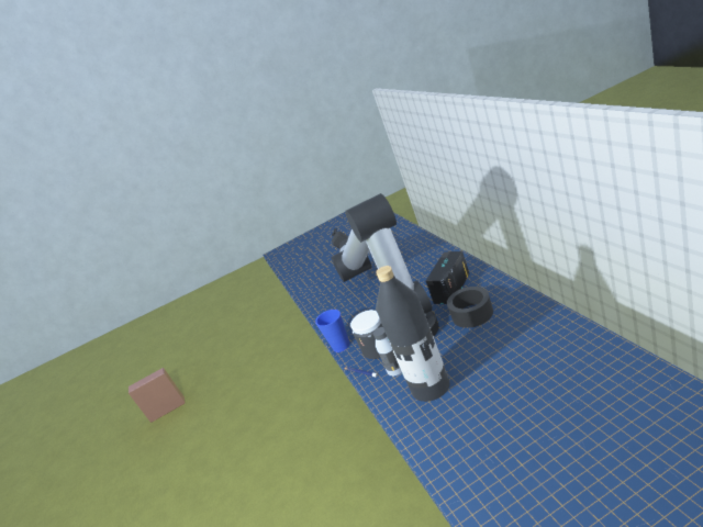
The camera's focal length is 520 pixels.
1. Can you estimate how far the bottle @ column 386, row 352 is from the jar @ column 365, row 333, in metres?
0.09 meters
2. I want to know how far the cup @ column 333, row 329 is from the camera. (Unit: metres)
1.33 meters
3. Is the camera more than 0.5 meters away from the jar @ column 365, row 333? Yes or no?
yes
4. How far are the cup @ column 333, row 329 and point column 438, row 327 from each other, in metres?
0.26 meters
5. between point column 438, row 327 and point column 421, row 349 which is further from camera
point column 438, row 327
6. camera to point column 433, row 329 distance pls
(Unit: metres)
1.27 meters
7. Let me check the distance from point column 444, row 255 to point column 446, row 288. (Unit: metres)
0.13 meters
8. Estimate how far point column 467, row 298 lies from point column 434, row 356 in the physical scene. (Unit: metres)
0.30 meters
